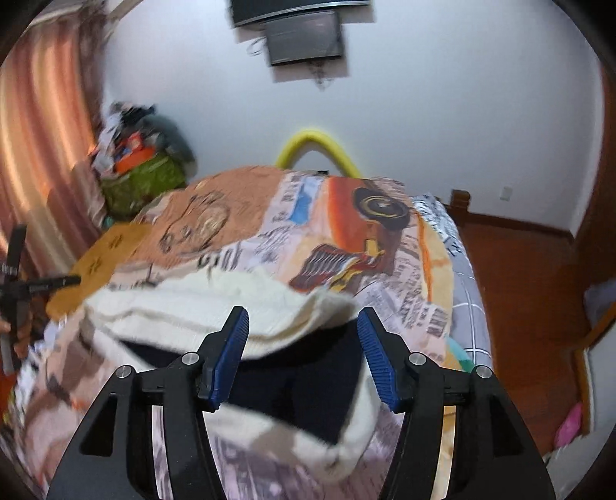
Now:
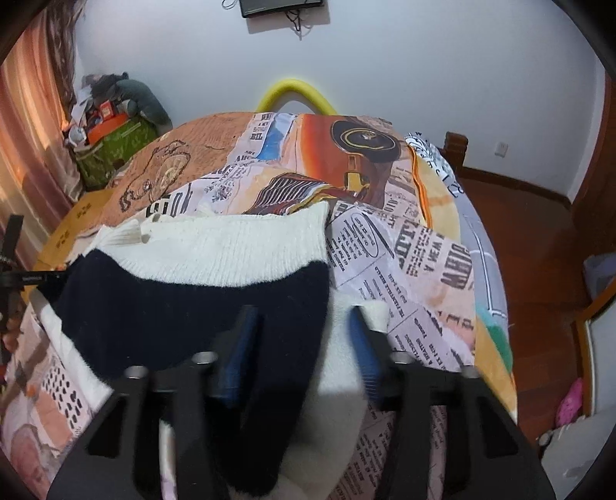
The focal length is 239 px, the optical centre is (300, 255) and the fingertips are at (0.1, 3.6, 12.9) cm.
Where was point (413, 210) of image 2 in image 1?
[416, 273]
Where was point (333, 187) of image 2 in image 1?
[359, 261]
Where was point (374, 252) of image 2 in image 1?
[386, 313]
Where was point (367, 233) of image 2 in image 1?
[381, 301]
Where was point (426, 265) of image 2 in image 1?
[417, 322]
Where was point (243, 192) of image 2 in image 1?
[289, 260]
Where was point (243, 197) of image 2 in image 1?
[289, 264]
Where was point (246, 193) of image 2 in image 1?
[292, 261]
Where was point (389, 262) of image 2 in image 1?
[395, 320]
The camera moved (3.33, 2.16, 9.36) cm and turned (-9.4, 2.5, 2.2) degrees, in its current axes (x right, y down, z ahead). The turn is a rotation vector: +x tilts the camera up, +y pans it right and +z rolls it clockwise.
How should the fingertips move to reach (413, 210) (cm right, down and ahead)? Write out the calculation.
Match in image 1: (416, 273)
Lens distortion: too large to triangulate
Depth by eye ≈ 29.2 cm
Right of the camera ≈ 15.2 cm
Down from the camera ≈ -6.1 cm
From the fingertips = (right, down, depth) − fingertips = (15.2, -6.1, 29.2) − (0.1, 3.6, 12.9) = (15.1, -9.7, 16.3) cm
Between the fingers? no
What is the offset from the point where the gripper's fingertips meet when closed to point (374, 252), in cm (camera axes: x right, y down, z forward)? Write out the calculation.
Match in image 1: (386, 313)
Lens distortion: too large to triangulate
Depth by eye ≈ 15.8 cm
Right of the camera ≈ 5.1 cm
Down from the camera ≈ -0.2 cm
From the fingertips = (right, down, depth) − fingertips = (5.1, -0.2, 15.8) − (0.1, 3.6, 12.9) = (5.0, -3.8, 2.9) cm
Between the fingers? no
